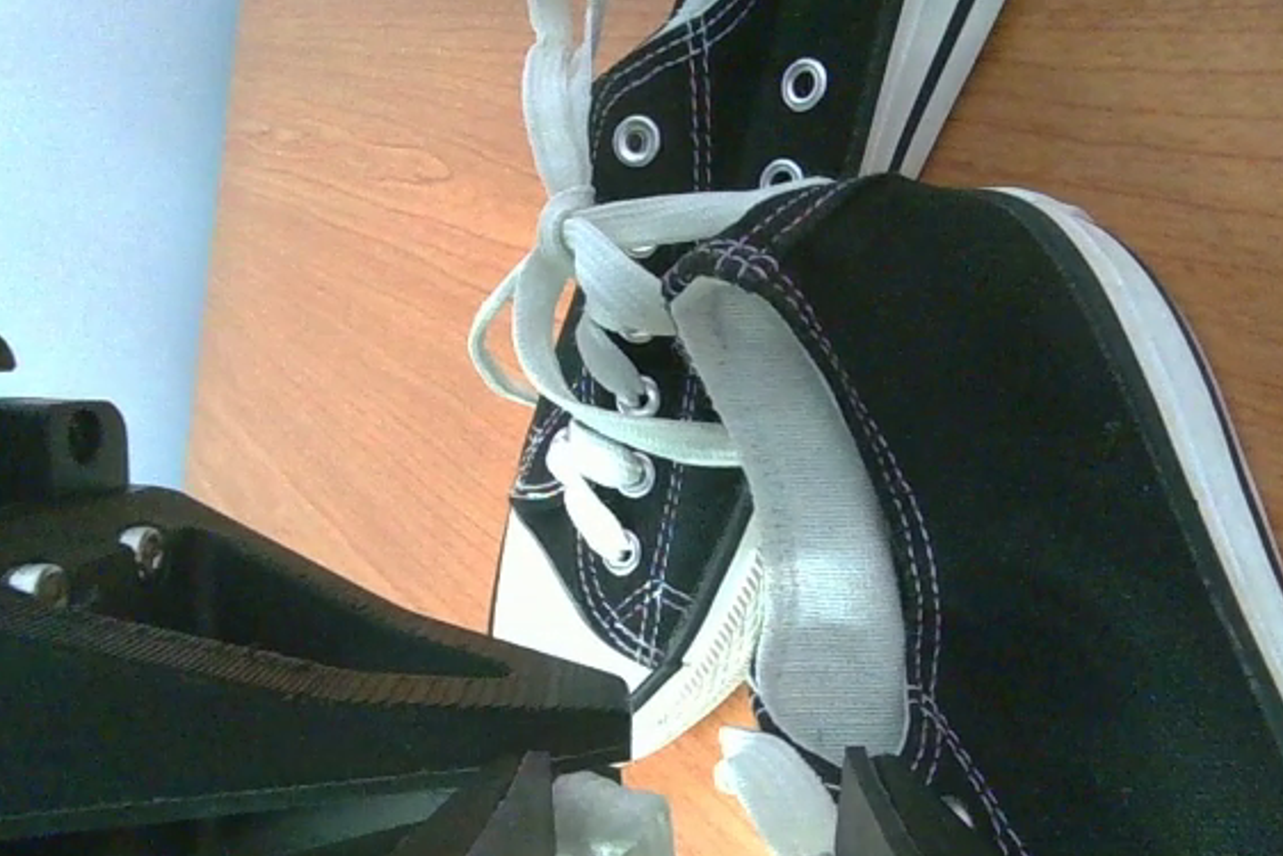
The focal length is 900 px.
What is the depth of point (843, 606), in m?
0.143
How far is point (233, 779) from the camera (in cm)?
8.6
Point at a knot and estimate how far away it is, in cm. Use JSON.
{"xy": [562, 204], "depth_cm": 16.8}
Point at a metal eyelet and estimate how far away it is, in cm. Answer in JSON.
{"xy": [802, 85], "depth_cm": 16.0}
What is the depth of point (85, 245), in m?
0.575
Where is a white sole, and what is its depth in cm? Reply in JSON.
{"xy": [1192, 409], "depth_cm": 12.7}
